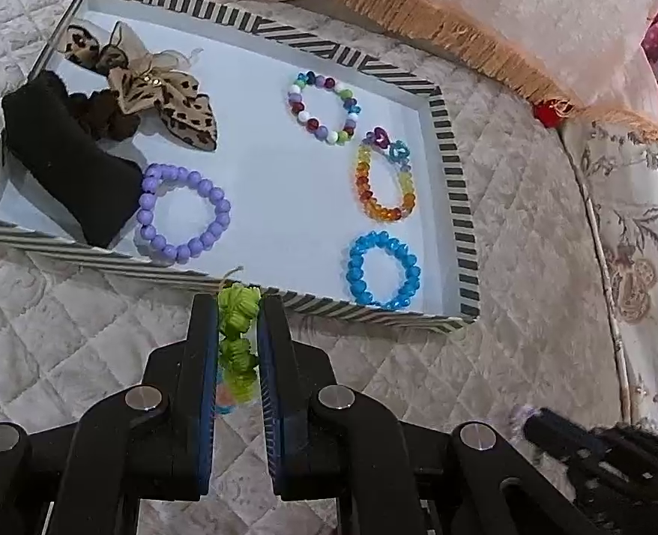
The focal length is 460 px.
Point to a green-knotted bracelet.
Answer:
[238, 352]

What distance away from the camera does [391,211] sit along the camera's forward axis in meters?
0.353

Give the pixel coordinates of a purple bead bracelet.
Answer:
(182, 213)

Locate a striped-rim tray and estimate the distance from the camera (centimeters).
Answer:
[454, 161], 37.8 centimeters

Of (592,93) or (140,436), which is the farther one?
(592,93)

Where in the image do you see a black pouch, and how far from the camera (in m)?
(68, 157), 0.207 m

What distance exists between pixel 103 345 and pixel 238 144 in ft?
0.556

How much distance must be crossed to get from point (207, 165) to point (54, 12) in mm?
194

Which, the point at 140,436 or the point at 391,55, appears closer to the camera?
the point at 140,436

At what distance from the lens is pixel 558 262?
45.9 centimetres

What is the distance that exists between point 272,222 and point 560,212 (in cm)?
37.6

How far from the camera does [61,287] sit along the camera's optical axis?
9.03 inches

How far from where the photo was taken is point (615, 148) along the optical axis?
572 mm

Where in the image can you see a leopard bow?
[158, 90]

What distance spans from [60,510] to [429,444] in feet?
0.195

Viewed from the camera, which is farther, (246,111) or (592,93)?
(592,93)

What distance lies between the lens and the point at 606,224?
56.5 centimetres

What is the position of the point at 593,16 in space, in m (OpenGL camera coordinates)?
(0.362, 0.296, -0.462)

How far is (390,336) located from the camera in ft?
1.056

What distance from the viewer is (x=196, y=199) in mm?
287

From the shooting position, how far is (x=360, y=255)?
0.323 m

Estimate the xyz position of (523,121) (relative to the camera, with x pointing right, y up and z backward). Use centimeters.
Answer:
(26.5, 17.9, -55.4)
